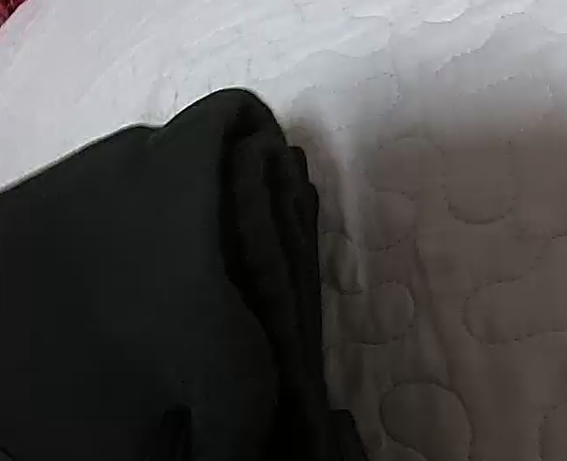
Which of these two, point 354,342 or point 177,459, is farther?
point 354,342

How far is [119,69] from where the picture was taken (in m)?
0.254

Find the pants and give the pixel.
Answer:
(108, 316)

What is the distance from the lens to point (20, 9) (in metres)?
0.526

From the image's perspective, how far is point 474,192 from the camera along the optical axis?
11.8 cm

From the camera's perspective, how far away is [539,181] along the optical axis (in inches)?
4.28

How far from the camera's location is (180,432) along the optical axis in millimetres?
105

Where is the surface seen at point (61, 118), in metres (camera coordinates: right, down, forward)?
(-0.128, -0.067, 0.287)

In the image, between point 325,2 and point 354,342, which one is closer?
point 354,342

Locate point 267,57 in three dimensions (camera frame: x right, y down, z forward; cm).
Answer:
(-0.5, -6.0, 17.8)

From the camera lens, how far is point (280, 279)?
123 millimetres

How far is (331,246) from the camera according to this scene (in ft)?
0.457

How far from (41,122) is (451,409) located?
0.296 meters

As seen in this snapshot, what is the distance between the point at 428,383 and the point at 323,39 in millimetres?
111

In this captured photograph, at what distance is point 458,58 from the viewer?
0.131 meters

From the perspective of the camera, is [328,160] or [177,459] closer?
[177,459]

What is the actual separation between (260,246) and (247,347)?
0.026 metres

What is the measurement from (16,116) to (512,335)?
14.25 inches
